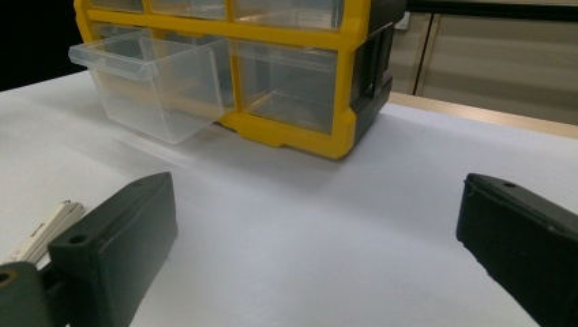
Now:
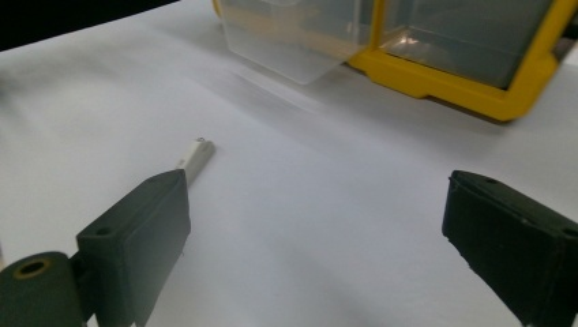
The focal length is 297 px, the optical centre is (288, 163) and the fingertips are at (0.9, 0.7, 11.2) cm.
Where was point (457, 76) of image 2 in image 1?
[300, 128]
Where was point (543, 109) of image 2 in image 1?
[367, 148]
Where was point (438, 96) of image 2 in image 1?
[290, 144]
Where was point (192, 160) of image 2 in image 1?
[53, 223]
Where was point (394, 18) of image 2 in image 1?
[255, 85]
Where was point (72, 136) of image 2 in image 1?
out of view
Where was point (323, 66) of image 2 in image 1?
[195, 126]
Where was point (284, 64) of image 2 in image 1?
[156, 127]
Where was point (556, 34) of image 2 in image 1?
[347, 94]
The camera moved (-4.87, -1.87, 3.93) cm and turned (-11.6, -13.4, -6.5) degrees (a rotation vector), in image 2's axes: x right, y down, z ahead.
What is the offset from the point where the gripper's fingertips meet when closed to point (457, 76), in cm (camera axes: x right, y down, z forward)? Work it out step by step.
Same point in image 1: (300, 128)
Lens distortion: small
With the camera's turn undone = (300, 128) rotated by (11.6, 13.4, 6.5) degrees = (382, 68)
Shift in x = 382 - 457 = -75 px
Pixels from centre = 382 - 288 = 94 px
Depth = (focal length * move right - pixels from centre * move ahead) / shift = (297 * (-4.87) - 94 * 3.93) / (-75) = (-1446.39 - 369.42) / (-75) = -1815.81 / (-75) = 24.2 cm
Right of the camera = (x - centre x) * depth / focal length = (457 - 288) * 24.2 / 297 = 13.8 cm
Down from the camera = (y - centre y) * depth / focal length = (76 - 163) * 24.2 / 297 = -7.1 cm
Offset = (right, down, depth) - fingertips = (13.8, -7.1, 24.2) - (0.9, 0.7, 11.2) = (12.9, -7.8, 13.0) cm
Would closing now pinch that exact spot? no
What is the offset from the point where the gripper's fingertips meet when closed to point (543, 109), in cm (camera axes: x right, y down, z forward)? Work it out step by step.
Same point in image 1: (367, 148)
Lens distortion: small
With the camera's turn undone = (367, 148) rotated by (11.6, 13.4, 6.5) degrees = (457, 96)
Shift in x = 457 - 543 = -86 px
Pixels from centre = 457 - 288 = 169 px
Depth = (focal length * move right - pixels from centre * move ahead) / shift = (297 * (-4.87) - 169 * 3.93) / (-86) = (-1446.39 - 664.17) / (-86) = -2110.56 / (-86) = 24.5 cm
Right of the camera: about 21.2 cm
Down from the camera: about -4.5 cm
Offset = (right, down, depth) - fingertips = (21.2, -4.5, 24.5) - (0.9, 0.7, 11.2) = (20.3, -5.2, 13.3) cm
Would closing now pinch that exact spot? no
